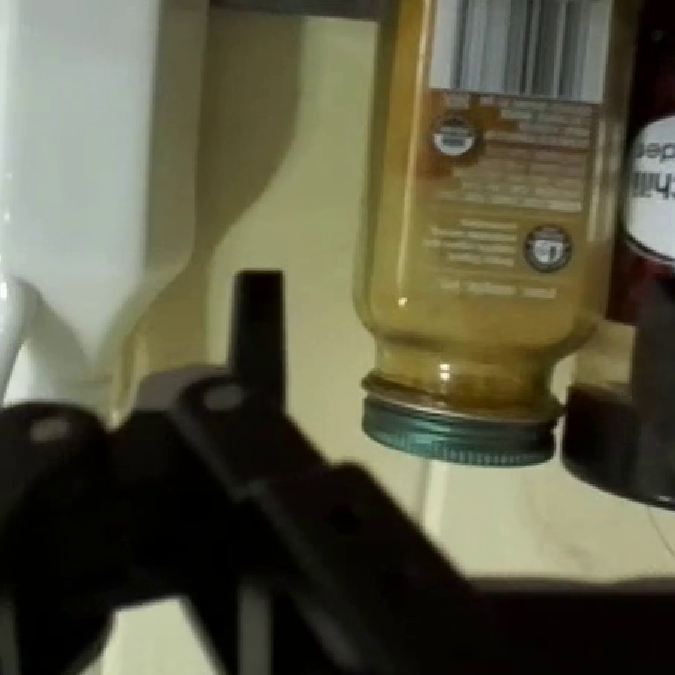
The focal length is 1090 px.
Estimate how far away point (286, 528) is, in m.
0.093
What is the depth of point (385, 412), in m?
0.230
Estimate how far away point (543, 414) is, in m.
0.225
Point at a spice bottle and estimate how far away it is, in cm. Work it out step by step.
Position in the image: (492, 169)
Endpoints: (367, 204), (610, 230)
Span in the image = √((610 - 367)² + (230 - 204)²) = 244 px
Physical span ≈ 4.9 cm
Distance from the camera = focal length × physical span / span in the image = 1090 × 4.9 / 244 = 21.9 cm
